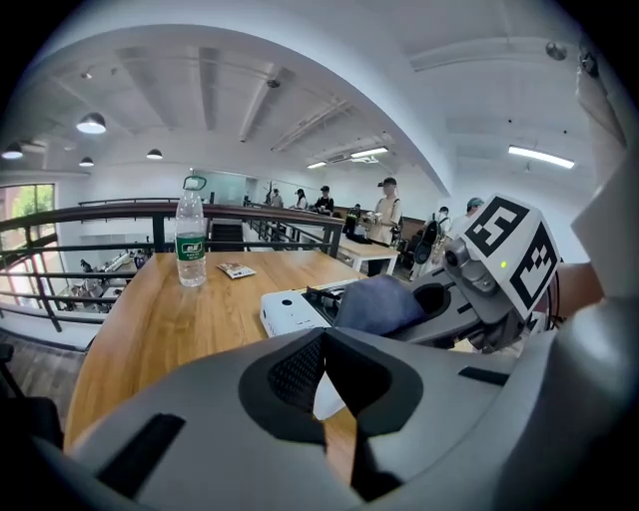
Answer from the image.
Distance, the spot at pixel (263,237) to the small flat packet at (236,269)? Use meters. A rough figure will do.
3.2 meters
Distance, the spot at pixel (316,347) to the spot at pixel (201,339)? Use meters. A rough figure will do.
0.3 meters
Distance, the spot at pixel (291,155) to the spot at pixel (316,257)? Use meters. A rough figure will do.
5.9 meters
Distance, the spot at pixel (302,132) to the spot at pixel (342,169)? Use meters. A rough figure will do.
2.2 meters
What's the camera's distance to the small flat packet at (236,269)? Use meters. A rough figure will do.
0.5 meters
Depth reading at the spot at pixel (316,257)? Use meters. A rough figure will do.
0.9 meters
